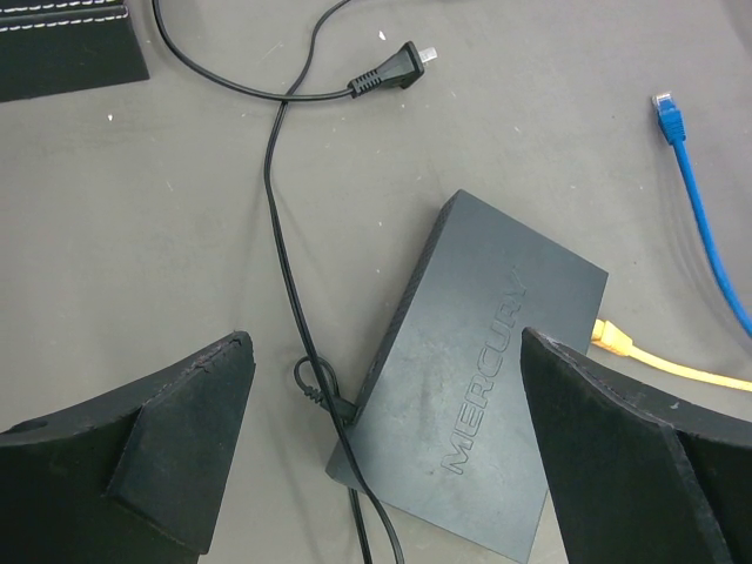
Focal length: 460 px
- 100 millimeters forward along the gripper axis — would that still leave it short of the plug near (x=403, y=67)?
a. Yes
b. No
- a.
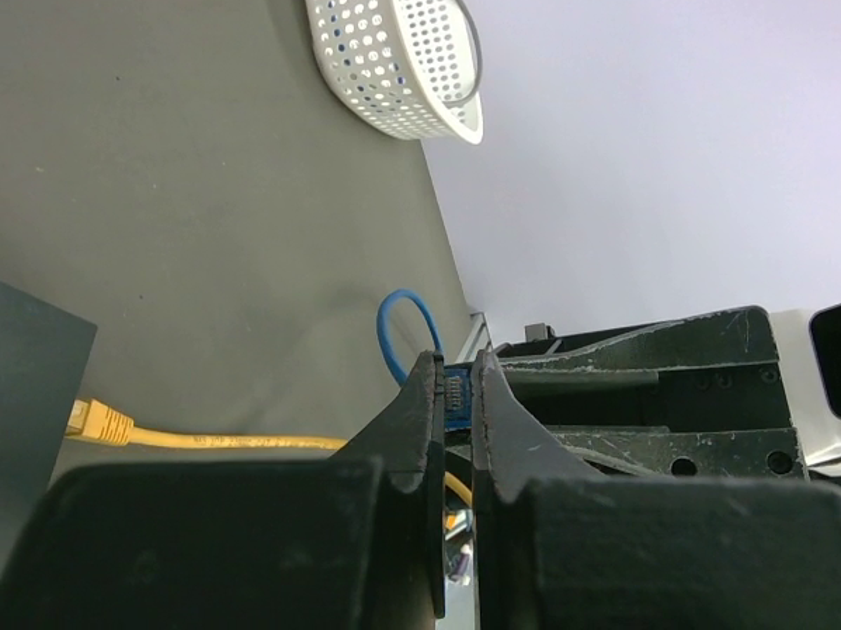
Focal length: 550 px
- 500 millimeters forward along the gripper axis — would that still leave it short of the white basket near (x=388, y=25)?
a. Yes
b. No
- b.
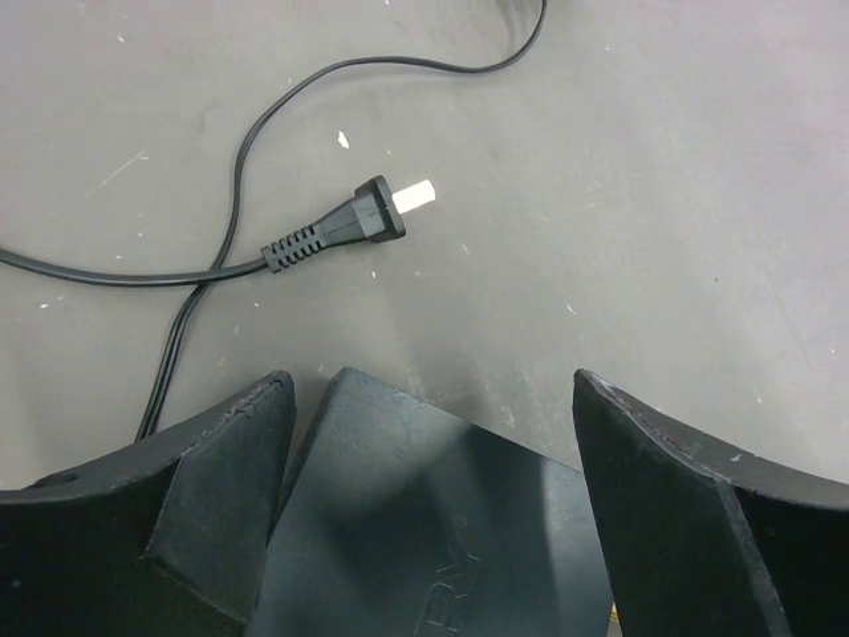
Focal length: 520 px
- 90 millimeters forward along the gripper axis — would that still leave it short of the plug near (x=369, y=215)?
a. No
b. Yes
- a.
